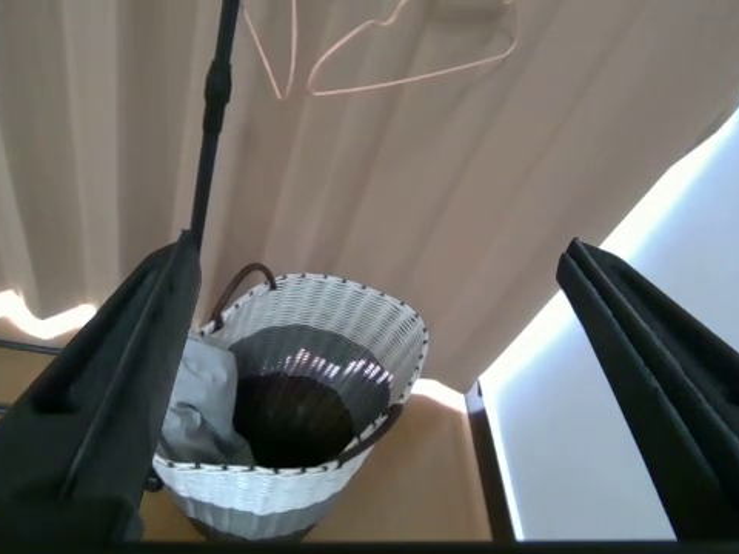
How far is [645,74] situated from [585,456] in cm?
74.0

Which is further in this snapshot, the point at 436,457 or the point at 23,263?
the point at 436,457

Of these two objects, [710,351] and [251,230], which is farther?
[251,230]

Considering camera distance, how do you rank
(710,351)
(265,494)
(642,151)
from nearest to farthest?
1. (710,351)
2. (265,494)
3. (642,151)

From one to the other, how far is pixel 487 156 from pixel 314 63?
0.362 meters

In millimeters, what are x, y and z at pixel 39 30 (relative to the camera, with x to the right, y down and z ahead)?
(-513, -385, 740)

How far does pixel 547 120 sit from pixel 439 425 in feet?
2.863

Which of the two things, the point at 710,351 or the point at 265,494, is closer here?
the point at 710,351

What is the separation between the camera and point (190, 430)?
2.300 feet

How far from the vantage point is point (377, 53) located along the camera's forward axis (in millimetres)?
794

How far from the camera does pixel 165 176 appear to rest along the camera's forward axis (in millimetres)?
944

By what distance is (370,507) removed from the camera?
1.178 metres

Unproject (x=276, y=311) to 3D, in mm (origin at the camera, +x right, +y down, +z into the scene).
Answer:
(-182, 68, 967)

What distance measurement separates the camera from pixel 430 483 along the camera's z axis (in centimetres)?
128.1

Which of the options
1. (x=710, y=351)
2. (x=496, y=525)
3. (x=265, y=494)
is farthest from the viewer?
(x=496, y=525)

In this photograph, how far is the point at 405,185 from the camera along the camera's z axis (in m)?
0.976

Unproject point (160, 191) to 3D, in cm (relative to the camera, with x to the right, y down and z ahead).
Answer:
(-41.2, -16.9, 96.4)

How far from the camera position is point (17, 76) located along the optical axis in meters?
0.772

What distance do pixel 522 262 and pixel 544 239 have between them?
0.076 m

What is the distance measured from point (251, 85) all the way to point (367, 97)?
7.62 inches

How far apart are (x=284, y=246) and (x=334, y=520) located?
0.633 meters

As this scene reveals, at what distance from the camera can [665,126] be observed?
92.5cm

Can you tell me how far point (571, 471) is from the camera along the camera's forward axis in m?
1.068
